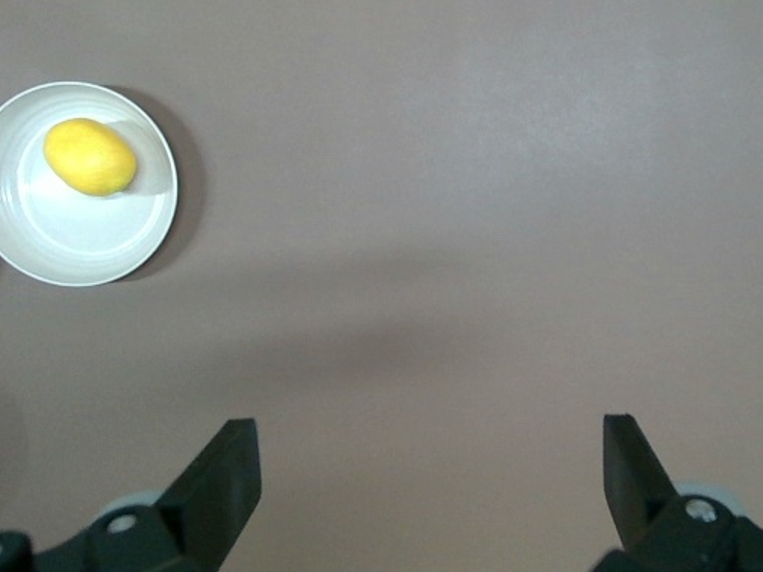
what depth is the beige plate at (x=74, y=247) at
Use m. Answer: 0.585 metres
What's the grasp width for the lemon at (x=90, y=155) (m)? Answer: 0.080 metres
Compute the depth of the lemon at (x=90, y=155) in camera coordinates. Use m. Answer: 0.526 metres
